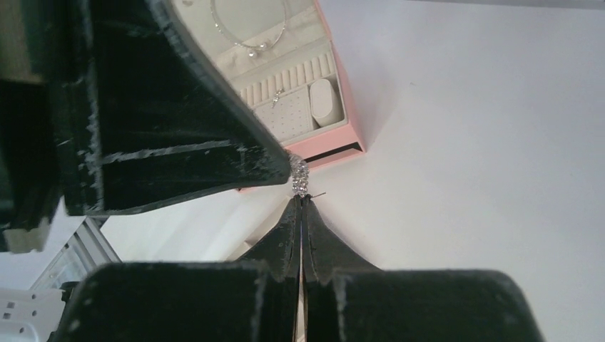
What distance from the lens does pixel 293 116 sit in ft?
1.49

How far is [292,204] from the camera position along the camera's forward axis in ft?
0.44

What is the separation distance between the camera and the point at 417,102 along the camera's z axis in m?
0.47

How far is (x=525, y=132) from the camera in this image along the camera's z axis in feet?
1.25

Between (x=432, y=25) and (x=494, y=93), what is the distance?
180 millimetres

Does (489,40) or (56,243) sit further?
(56,243)

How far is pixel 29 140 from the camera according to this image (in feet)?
0.26

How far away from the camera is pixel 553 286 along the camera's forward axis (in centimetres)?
30.4

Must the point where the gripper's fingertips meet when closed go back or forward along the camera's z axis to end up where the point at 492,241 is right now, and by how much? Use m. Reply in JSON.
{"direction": "forward", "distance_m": 0.193}

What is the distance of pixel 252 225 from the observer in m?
0.49

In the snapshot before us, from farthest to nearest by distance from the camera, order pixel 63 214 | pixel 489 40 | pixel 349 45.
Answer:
1. pixel 63 214
2. pixel 349 45
3. pixel 489 40

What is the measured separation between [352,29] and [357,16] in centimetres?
3.5

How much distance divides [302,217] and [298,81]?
41.3cm

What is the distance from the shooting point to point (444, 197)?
1.270ft

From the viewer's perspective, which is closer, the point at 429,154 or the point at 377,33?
the point at 429,154

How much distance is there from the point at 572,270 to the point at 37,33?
42.1 cm

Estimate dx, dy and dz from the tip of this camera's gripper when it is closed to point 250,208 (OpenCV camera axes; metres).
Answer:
(-0.090, 0.045, 0.362)

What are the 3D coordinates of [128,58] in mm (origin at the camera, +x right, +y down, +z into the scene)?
(-50, -32, 87)

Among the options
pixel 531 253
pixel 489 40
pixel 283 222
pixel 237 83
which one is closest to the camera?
pixel 283 222

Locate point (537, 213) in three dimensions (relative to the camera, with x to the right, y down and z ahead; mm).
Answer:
(257, 47, 337)

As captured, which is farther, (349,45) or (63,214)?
(63,214)

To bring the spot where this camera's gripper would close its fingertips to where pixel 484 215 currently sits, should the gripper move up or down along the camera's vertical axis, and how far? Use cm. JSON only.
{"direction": "down", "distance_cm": 3.5}

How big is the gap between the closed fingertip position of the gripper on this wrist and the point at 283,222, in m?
0.04

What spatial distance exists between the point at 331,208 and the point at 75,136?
1.261 feet

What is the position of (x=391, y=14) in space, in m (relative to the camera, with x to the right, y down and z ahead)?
(0.162, -0.295, 0.574)

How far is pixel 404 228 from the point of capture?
39.1cm

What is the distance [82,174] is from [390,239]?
14.17 inches
